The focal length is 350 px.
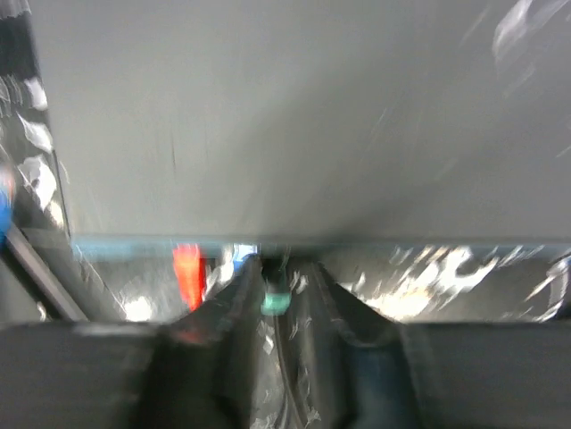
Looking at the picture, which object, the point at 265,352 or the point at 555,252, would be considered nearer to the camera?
the point at 555,252

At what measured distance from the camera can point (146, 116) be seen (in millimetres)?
126

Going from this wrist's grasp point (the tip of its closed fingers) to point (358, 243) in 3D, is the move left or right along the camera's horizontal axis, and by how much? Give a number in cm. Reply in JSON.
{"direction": "right", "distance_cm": 2.7}

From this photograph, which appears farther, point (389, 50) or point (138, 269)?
point (138, 269)

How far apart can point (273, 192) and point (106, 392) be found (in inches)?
3.96

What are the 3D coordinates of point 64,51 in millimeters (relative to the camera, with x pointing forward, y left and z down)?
(123, 80, -59)

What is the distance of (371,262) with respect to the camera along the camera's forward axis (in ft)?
0.572

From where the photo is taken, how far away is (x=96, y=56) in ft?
0.402

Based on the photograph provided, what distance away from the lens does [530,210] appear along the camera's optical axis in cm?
11.9

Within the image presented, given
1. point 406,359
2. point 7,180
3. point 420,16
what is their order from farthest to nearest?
1. point 7,180
2. point 420,16
3. point 406,359

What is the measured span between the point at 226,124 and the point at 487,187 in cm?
9.3

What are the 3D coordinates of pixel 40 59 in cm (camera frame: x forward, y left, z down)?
(12.5, 9.0, -5.7)

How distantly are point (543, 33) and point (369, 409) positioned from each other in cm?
12.3

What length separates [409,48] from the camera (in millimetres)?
111

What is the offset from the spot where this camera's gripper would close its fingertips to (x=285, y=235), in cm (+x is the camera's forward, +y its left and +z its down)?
(-1.8, -0.1, -1.3)

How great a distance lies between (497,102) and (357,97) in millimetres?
45

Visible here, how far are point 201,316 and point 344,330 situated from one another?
34 millimetres

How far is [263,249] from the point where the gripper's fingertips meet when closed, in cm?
1.2

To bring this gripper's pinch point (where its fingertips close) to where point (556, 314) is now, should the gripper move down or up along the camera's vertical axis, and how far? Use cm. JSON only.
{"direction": "down", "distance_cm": 2.8}

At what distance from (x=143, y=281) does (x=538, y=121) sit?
7.55 inches

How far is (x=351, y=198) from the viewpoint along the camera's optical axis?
0.409 ft

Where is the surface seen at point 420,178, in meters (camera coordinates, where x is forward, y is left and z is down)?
(0.120, -0.045, -0.014)

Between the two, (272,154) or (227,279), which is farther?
(227,279)

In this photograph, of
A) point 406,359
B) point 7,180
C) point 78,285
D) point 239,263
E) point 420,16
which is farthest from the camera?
point 78,285

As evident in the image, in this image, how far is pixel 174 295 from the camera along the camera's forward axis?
192 mm

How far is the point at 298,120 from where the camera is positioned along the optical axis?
0.394ft

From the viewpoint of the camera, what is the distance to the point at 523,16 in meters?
0.106
